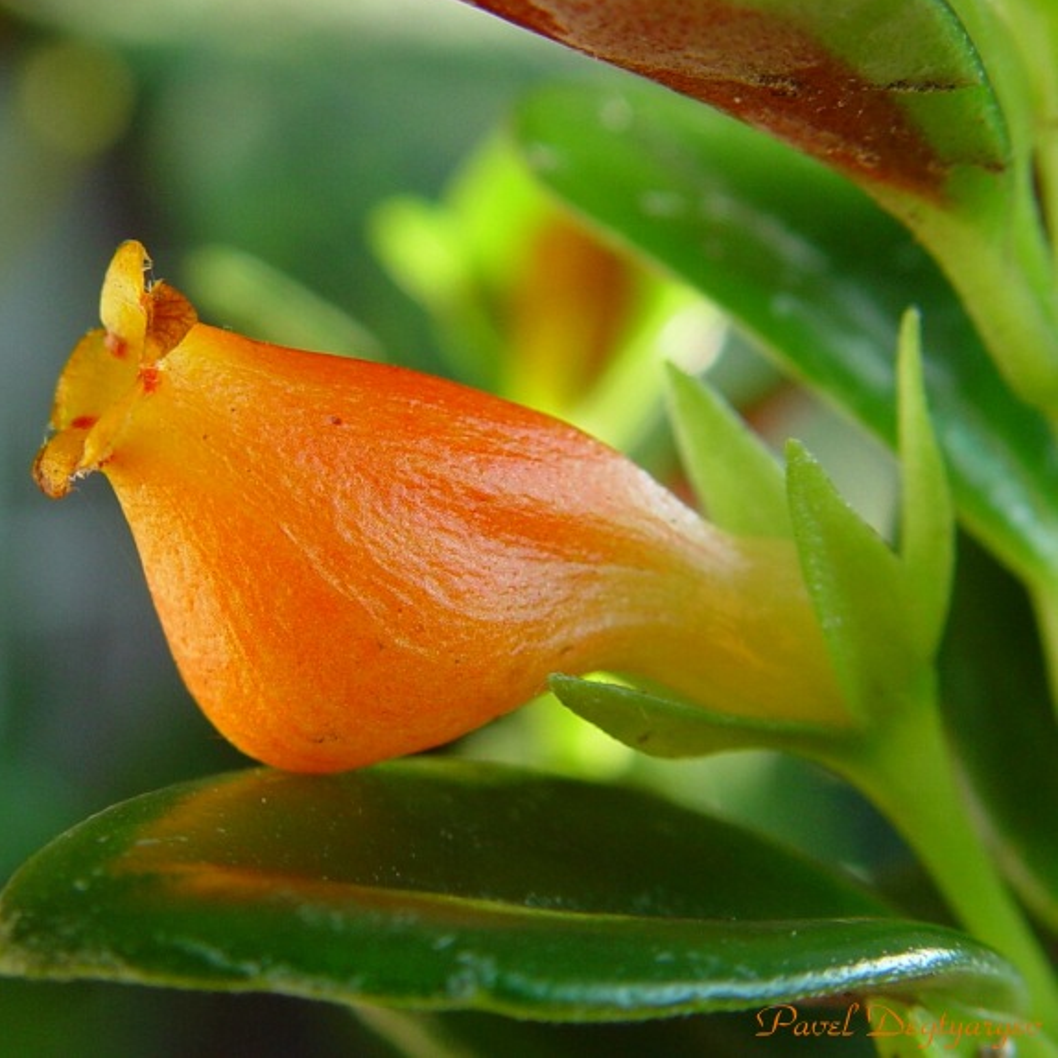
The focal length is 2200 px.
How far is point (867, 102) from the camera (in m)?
0.061
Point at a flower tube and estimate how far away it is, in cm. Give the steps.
Location: (404, 542)
Opposite edges: (50, 432), (835, 692)
Apparent size = sqrt((835 - 50)^2 + (692 - 432)^2) = 827 px
Actual size: about 2.3 cm
Depth = focal length * actual size / apparent size = 2200 * 2.3 / 827 = 6.1 cm
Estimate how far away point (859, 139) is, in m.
0.063
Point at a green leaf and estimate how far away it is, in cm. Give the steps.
Location: (463, 900)
Opposite edges: (13, 878), (1016, 981)
Apparent size = sqrt((1016 - 13)^2 + (981 - 878)^2) = 1008 px
Actual size: about 2.6 cm
Depth = focal length * actual size / apparent size = 2200 * 2.6 / 1008 = 5.7 cm
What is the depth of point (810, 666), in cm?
6.7
